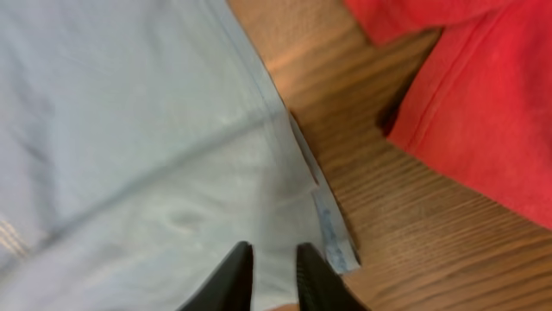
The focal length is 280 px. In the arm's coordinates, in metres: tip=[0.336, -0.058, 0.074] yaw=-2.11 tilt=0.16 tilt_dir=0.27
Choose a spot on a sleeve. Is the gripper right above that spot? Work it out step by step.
Sleeve: pixel (390, 18)
Spot straight below the gripper: (289, 168)
Offset right in the image ≈ 0.047 m
Offset up in the image ≈ 0.083 m
Image right, in the arm's axes = (cos(yaw), sin(yaw)) = (cos(-2.11), sin(-2.11)) = (-0.513, -0.858)
Image up, in the arm's axes = (-sin(yaw), cos(yaw)) = (0.858, -0.513)
Move = offset right × image right + offset up × image up = 0.047 × (-0.513, -0.858) + 0.083 × (0.858, -0.513) = (0.047, -0.083) m
New position = tip + move = (0.336, -0.058) + (0.047, -0.083) = (0.383, -0.141) m
Distance to move = √(0.047² + (-0.083)²) = 0.095 m
Lined up (within 0.02 m)? 0.095 ≥ 0.02, so no
